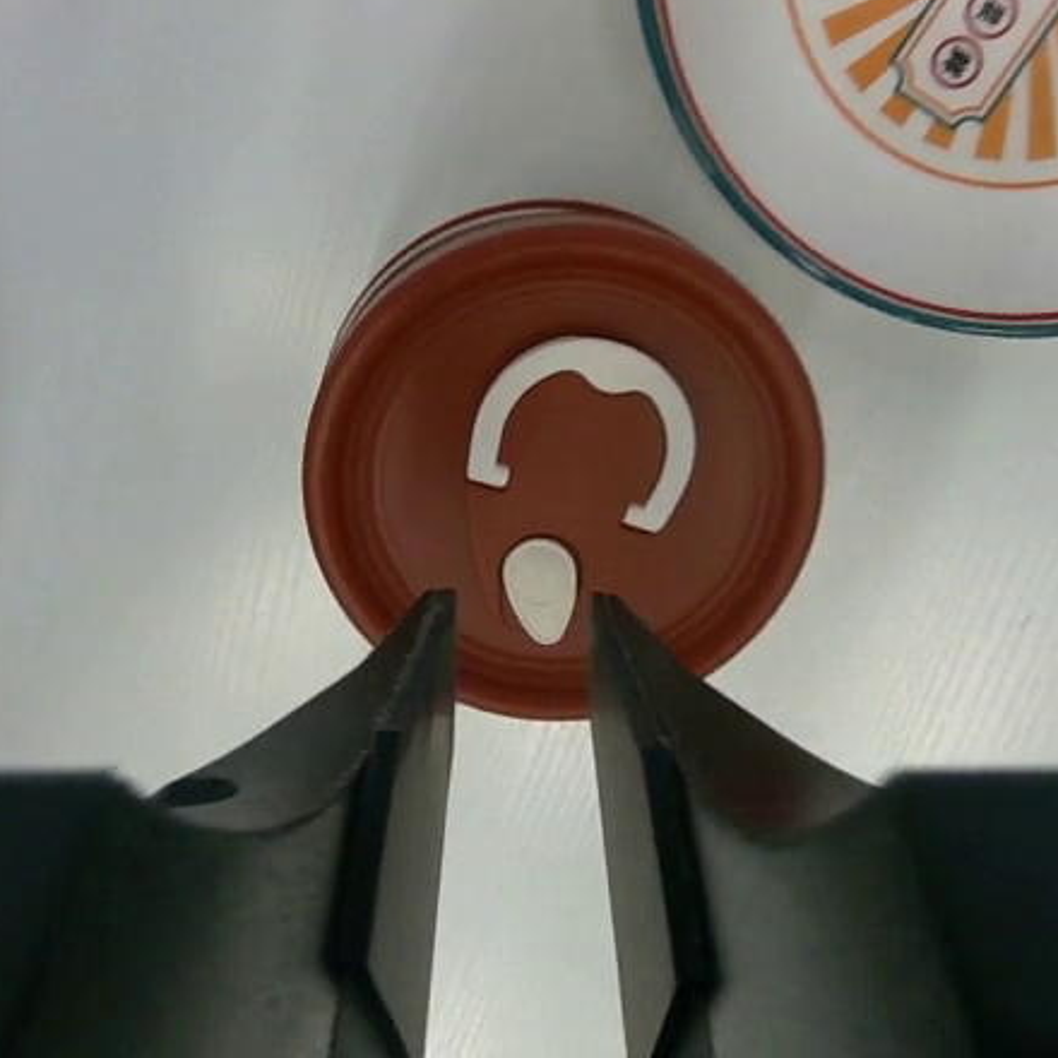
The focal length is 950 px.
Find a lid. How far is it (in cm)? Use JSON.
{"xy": [561, 414], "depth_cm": 20.1}
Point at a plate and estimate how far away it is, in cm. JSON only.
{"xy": [893, 78], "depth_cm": 24.2}
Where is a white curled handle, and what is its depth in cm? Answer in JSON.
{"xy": [614, 371], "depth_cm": 19.7}
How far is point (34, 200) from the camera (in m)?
0.273
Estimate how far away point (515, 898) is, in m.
0.307
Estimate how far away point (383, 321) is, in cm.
19.4
